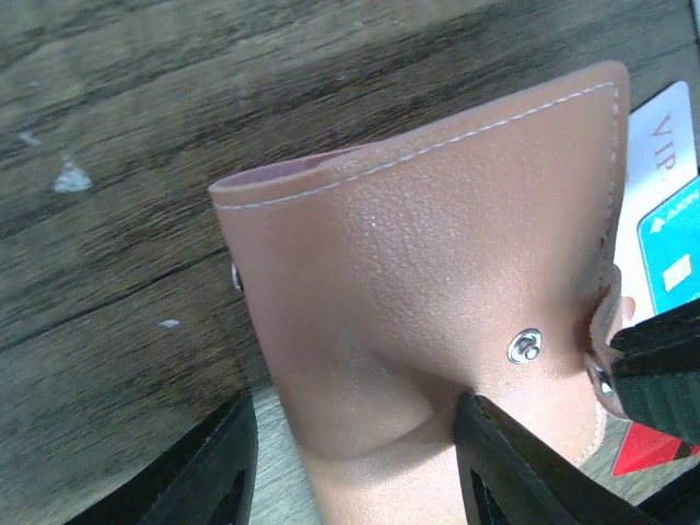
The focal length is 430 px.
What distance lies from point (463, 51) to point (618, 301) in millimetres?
64

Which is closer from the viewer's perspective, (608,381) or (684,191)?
(608,381)

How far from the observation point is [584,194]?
8.4 cm

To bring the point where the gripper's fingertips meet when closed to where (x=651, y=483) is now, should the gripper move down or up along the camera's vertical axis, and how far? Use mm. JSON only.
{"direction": "down", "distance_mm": 57}

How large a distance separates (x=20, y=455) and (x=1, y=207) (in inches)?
1.91

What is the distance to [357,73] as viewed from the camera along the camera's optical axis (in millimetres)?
79

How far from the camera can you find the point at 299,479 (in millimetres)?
108

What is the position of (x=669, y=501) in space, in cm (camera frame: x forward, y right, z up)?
(20.3, 15.1, -11.3)

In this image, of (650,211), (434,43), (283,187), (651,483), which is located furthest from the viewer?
(651,483)

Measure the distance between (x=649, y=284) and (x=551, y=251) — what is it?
0.067 meters

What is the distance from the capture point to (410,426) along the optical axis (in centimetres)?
9.1

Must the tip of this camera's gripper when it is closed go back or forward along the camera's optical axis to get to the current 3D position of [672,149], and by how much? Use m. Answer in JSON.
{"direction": "forward", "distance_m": 0.019}

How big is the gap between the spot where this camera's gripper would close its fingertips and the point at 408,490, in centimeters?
2.1

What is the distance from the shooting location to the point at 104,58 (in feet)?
0.214

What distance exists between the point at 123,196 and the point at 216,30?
0.032 m

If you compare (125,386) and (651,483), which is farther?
(651,483)

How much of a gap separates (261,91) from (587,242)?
7.1cm

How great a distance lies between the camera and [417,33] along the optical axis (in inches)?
3.18

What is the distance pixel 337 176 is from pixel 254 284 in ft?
0.075

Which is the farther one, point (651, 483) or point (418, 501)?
point (651, 483)

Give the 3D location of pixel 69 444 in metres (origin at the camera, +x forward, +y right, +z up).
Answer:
(0.084, -0.057, -0.035)

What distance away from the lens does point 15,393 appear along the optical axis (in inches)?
3.04

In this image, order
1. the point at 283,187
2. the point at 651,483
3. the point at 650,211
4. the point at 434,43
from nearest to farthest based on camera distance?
the point at 283,187
the point at 434,43
the point at 650,211
the point at 651,483

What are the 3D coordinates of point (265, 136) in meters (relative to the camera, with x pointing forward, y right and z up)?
(0.078, -0.016, 0.024)

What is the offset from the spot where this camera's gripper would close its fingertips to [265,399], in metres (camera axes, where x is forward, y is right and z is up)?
(0.002, -0.021, 0.005)

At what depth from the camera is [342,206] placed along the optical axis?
6.5 centimetres

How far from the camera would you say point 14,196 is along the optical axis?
0.067m
